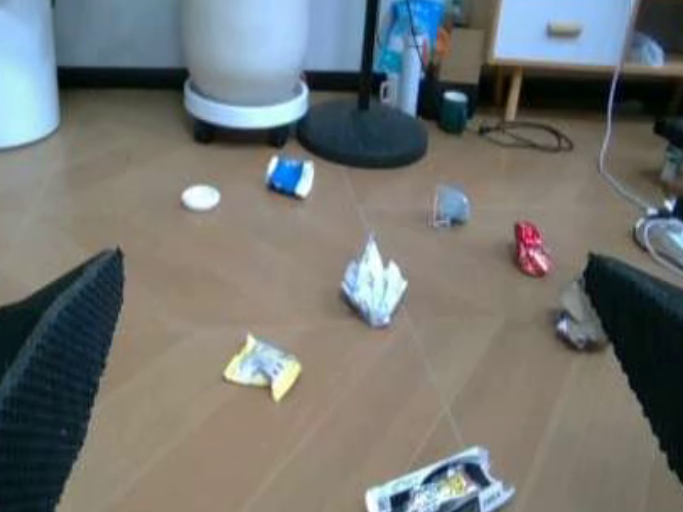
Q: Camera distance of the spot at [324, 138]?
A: 64.0 in.
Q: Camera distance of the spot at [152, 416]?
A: 31.9 in.
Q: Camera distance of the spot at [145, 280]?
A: 42.2 in.
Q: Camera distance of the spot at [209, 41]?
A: 59.0 in.
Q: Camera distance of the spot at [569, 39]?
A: 75.3 in.
